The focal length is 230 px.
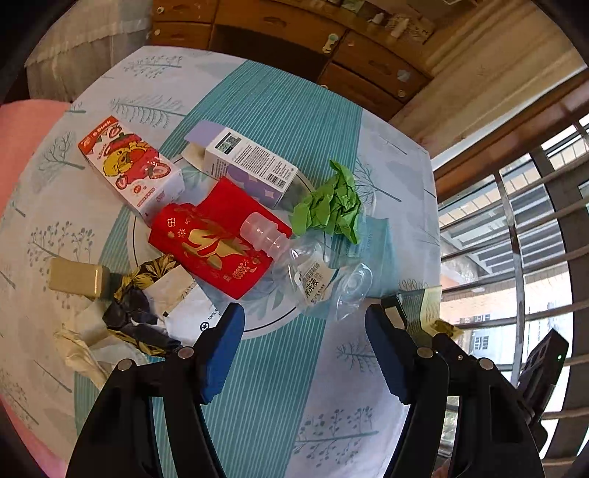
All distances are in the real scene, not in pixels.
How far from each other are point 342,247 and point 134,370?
21.0 cm

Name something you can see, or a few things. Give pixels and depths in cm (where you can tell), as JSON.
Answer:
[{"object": "purple-white box", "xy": [250, 166], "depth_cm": 18.2}, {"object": "pale tree-print cloth", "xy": [342, 397], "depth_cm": 18.9}, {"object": "crushed clear plastic bottle", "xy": [313, 272]}, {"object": "beige block", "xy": [76, 276]}, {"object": "red pouch", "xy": [214, 239], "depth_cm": 14.7}, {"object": "wooden desk", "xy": [331, 48]}]

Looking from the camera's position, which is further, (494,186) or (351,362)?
(494,186)

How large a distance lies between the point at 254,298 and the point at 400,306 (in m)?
0.144

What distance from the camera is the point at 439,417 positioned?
0.144ft

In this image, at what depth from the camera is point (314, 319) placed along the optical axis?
0.665 feet

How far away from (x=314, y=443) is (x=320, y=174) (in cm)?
29.2

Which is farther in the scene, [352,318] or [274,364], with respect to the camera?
[352,318]

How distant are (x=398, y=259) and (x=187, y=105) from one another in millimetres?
332

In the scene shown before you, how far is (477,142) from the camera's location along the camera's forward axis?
1.514ft

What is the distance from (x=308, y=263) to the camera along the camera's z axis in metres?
0.178

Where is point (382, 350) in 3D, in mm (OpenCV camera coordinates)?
(35, 43, 90)

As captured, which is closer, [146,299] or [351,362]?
[146,299]

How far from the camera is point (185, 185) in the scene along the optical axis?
0.631 ft

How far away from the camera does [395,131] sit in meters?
0.352

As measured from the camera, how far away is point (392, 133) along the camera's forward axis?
13.55 inches

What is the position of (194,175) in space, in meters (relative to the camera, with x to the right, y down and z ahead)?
(-0.108, -0.076, 0.199)

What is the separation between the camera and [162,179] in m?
0.146
